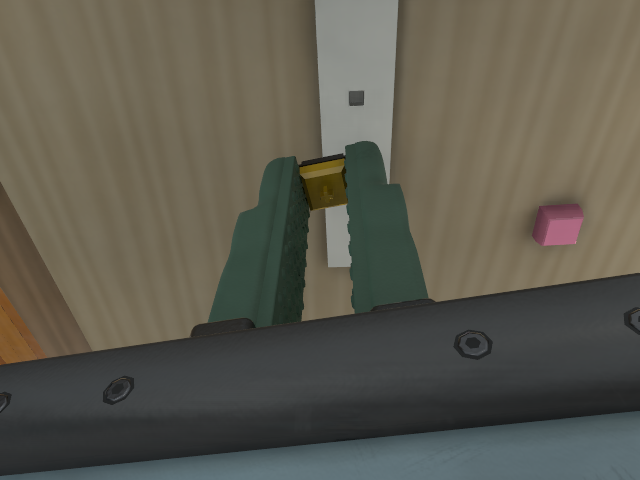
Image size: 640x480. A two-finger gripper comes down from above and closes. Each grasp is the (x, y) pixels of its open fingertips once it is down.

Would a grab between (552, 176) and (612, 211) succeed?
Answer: No

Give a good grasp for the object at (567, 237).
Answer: [[513, 223], [597, 220]]

